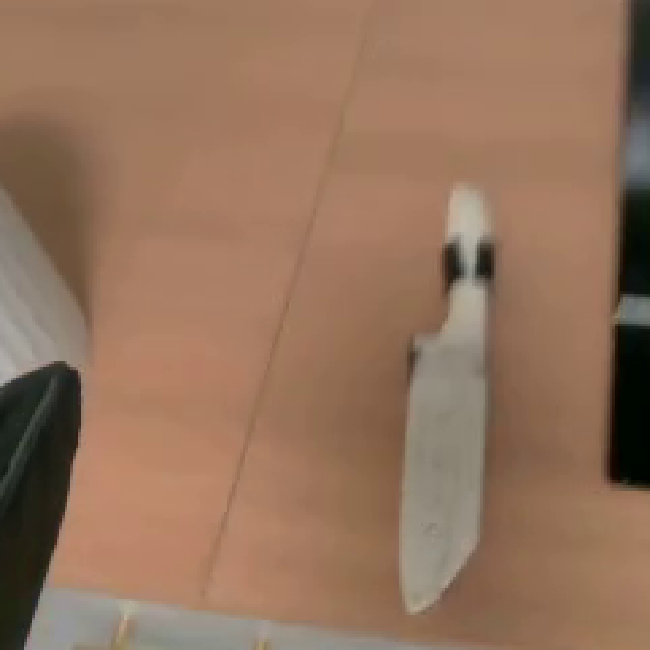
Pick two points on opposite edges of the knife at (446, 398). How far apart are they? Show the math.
True size ~ 3.9 cm
Edge pixels: (412, 397), (487, 401)
Size in the image = sqrt((487 - 412)**2 + (401 - 397)**2) = 75 px
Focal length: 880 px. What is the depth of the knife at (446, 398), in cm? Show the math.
Depth = focal length * true size / size in the image = 880 * 3.9 / 75 = 45.8 cm
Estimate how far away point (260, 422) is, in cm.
46.7
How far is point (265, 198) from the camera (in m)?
0.55
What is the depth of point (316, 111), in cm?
57.8
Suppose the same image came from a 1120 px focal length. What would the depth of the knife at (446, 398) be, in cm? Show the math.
Depth = focal length * true size / size in the image = 1120 * 3.9 / 75 = 58.2 cm
